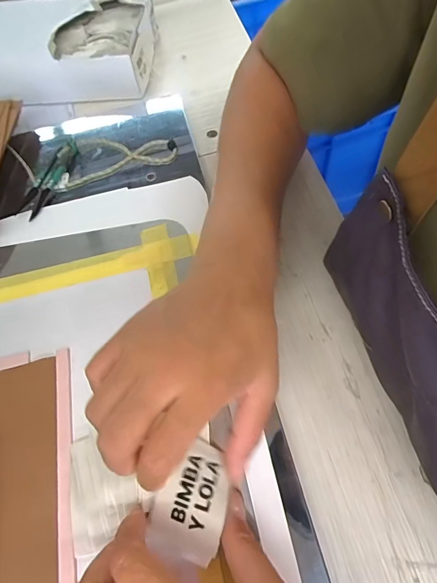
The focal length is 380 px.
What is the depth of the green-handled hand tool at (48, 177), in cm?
38.9
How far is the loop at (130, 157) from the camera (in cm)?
40.2
